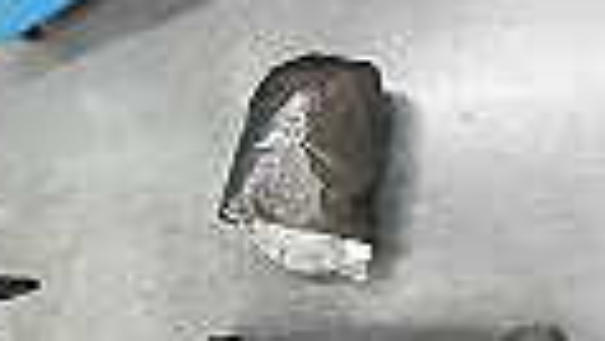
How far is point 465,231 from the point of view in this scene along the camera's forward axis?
2.563ft

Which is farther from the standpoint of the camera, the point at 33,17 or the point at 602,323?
the point at 33,17

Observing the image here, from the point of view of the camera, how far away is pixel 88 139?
4.621 ft

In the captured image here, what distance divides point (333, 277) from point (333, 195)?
0.764ft

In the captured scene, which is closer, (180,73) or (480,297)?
(480,297)

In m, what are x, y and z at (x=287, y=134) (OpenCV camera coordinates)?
(-0.026, -0.057, 0.740)

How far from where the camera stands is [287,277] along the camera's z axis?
0.945 meters

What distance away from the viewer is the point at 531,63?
776 millimetres

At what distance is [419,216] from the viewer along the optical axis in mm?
824

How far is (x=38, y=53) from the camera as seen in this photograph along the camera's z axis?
66.12 inches

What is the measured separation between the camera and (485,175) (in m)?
0.782

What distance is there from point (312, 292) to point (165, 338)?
0.446 m

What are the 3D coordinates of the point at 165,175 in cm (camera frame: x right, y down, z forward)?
(-36.4, 1.4, 119.2)

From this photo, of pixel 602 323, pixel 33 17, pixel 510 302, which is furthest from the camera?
pixel 33 17

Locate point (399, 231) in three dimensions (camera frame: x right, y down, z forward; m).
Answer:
(0.172, 0.111, 0.839)

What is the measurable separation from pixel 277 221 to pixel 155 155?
63.3 cm

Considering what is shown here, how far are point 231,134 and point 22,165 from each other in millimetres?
1010

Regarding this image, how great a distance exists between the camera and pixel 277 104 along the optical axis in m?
0.756

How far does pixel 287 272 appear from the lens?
3.105 ft

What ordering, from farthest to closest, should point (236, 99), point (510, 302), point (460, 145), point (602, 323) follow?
point (236, 99), point (460, 145), point (510, 302), point (602, 323)

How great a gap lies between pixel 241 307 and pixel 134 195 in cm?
47.9

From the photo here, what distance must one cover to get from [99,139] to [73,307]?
517mm

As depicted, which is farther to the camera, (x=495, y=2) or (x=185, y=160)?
(x=185, y=160)
